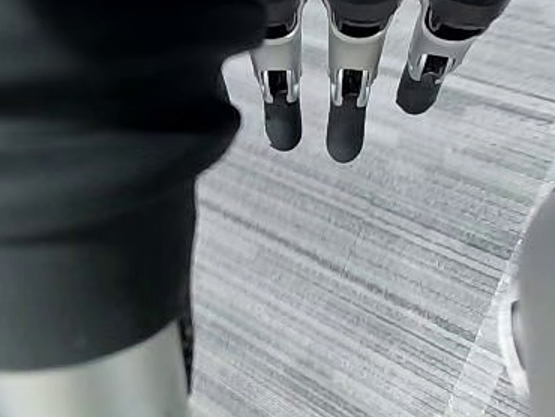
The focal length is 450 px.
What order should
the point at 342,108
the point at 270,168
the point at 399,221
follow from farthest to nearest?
the point at 270,168
the point at 399,221
the point at 342,108

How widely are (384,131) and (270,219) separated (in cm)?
20.2

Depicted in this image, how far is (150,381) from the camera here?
67mm

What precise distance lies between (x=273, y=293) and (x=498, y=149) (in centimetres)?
34.8

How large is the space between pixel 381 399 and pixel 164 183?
576 mm

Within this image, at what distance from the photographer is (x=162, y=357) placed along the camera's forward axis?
0.222ft

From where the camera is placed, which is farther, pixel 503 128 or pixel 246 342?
pixel 246 342

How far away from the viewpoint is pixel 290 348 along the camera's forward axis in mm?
625

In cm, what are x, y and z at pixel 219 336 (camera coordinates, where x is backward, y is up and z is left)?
(-68.0, -18.3, 8.2)

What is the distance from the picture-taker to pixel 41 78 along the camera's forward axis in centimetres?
4.5

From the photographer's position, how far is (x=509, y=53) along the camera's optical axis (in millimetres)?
487

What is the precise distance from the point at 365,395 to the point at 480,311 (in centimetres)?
17.8

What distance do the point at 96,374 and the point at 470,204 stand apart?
0.516m

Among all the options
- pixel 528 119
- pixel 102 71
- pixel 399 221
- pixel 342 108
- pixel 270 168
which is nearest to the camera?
pixel 102 71

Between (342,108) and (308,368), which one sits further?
(308,368)

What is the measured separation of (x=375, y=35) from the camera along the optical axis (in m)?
0.132

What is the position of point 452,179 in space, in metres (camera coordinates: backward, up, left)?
(-0.523, 0.035, -0.209)

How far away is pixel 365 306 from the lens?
22.64 inches

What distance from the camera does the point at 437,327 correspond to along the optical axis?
533mm

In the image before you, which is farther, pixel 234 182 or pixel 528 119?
pixel 234 182

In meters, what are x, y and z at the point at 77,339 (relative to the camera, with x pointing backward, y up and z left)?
(-0.059, -0.016, 0.024)

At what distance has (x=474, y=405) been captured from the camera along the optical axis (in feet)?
1.684

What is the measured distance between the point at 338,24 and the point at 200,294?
0.615 m
